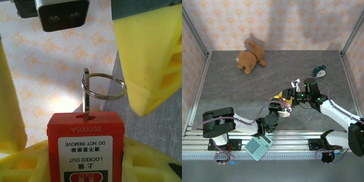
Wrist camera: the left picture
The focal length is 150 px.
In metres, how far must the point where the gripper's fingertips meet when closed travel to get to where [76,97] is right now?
0.562

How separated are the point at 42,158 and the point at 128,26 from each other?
80 millimetres

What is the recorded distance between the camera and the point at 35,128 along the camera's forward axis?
65.7 centimetres

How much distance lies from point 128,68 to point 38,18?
0.596 metres

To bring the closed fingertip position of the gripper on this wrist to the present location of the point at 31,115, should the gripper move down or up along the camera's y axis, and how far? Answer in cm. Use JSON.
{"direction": "down", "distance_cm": 7.4}

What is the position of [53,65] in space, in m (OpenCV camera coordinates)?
(-0.156, -0.105, 0.616)

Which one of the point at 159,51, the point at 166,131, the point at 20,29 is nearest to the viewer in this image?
the point at 159,51

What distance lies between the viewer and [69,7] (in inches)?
4.51

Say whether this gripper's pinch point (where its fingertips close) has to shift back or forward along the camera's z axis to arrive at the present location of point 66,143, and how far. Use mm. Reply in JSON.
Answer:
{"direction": "back", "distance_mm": 22}

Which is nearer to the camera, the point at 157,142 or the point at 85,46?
the point at 157,142

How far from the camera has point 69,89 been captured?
64.3cm

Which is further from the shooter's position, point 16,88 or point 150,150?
point 16,88

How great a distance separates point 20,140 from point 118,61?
0.561 metres

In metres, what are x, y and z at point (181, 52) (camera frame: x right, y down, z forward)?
(0.038, -0.016, 0.064)

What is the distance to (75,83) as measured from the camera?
0.640m

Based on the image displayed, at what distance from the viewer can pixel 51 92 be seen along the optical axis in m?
0.635

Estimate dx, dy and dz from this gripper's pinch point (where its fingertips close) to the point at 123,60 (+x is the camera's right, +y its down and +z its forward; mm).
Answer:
(23, -55, 3)

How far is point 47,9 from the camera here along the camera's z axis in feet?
0.371

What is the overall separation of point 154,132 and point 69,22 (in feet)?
0.838

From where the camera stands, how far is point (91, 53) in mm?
625

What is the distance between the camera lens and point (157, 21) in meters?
0.060

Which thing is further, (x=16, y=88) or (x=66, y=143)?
(x=16, y=88)

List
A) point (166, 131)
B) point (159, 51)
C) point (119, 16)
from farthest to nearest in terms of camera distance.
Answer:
1. point (166, 131)
2. point (119, 16)
3. point (159, 51)

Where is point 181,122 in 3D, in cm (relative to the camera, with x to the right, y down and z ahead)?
(13.9, 4.9, 23.2)

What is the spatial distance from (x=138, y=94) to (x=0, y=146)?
7.6 cm

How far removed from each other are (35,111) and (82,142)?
2.039ft

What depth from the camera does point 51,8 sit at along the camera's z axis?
11.2 centimetres
